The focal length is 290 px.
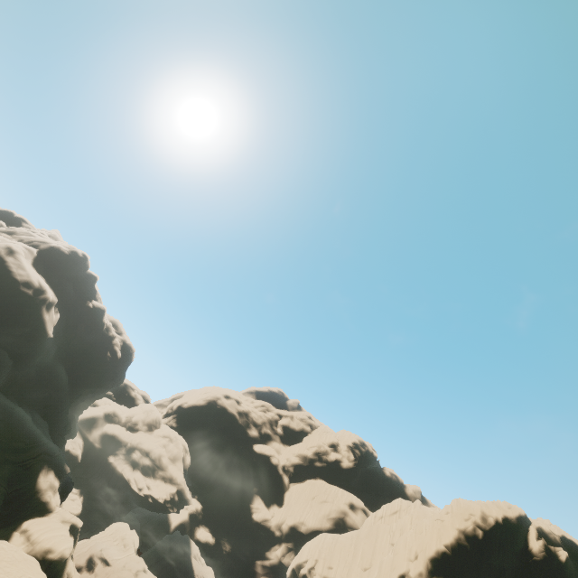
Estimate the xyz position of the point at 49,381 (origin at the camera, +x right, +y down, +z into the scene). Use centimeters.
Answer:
(-3739, 1443, 4506)

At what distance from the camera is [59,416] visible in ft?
158

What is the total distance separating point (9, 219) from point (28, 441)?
40913 millimetres

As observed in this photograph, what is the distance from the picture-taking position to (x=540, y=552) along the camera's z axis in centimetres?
3472

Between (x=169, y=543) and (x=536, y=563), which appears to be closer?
(x=536, y=563)

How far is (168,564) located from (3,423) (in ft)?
171

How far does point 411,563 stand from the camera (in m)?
37.7

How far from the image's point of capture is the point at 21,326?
36250 millimetres

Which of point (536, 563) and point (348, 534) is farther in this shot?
point (348, 534)

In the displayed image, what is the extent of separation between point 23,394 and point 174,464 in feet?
147

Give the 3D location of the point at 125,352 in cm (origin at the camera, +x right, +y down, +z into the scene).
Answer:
(-3617, 1413, 6412)

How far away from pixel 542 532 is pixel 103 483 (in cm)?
8325

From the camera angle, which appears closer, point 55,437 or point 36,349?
point 36,349

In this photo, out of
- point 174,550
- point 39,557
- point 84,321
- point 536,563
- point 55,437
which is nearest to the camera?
point 39,557

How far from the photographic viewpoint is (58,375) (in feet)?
150

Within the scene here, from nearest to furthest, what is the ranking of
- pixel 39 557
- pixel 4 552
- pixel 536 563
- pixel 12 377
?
pixel 4 552 < pixel 39 557 < pixel 536 563 < pixel 12 377

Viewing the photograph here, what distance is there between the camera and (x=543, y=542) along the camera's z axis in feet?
117

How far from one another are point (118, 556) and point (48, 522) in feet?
74.9

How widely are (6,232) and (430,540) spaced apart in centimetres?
7688

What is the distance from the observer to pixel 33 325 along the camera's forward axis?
38.2 m

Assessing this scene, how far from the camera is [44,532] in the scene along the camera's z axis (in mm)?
30562

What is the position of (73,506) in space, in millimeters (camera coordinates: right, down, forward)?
(-43880, 44248, 58875)

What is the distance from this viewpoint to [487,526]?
1465 inches
